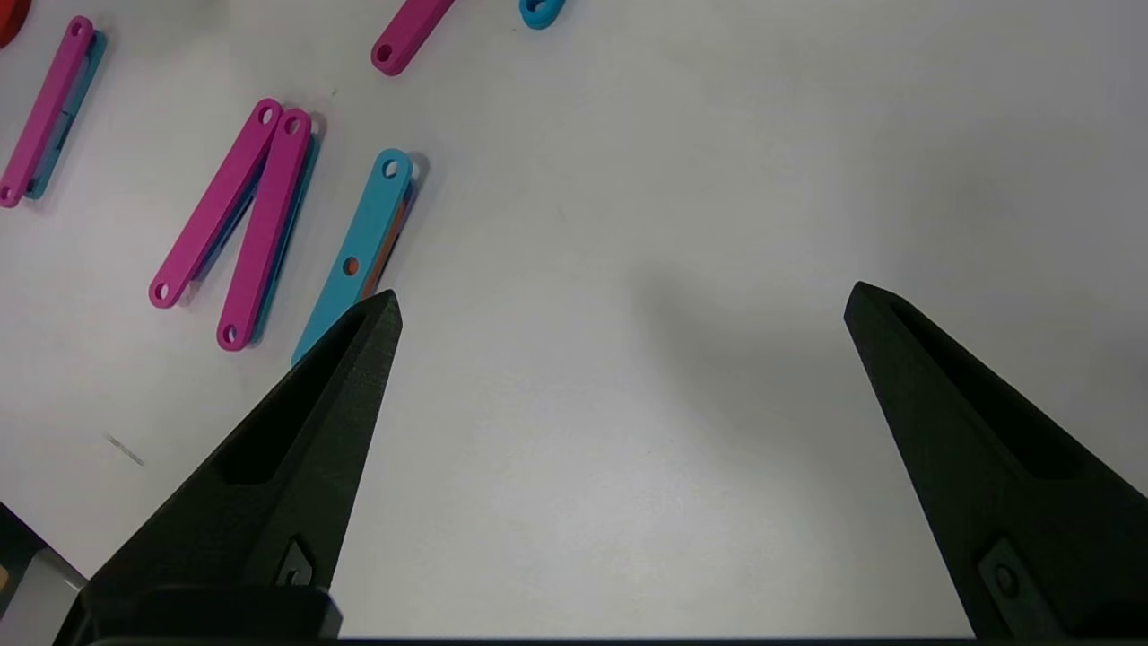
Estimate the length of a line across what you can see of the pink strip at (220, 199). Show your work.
Real span ~ 12.9 cm
Edge pixels: (157, 307), (277, 102)
Span in pixels = sqrt((277 - 157)**2 + (307 - 102)**2) = 238 px
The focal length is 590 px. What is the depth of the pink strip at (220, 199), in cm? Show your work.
Distance from the camera = focal length * real span / span in pixels = 590 * 12.9 / 238 = 32.0 cm
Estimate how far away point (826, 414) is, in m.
0.216
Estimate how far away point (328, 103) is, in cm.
30.9
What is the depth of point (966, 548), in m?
0.085
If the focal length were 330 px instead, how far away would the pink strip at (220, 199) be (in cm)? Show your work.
Distance from the camera = focal length * real span / span in pixels = 330 * 12.9 / 238 = 17.9 cm
